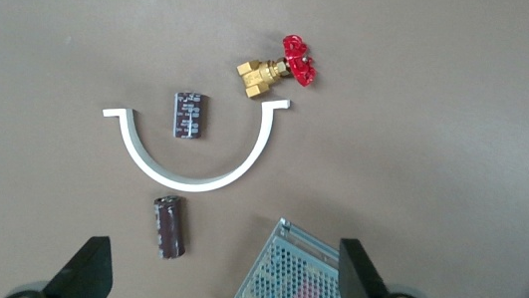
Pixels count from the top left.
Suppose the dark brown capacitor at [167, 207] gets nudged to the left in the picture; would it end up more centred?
No
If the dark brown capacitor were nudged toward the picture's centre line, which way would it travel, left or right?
Right
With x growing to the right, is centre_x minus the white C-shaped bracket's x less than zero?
No
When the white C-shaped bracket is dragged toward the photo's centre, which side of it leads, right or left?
Right
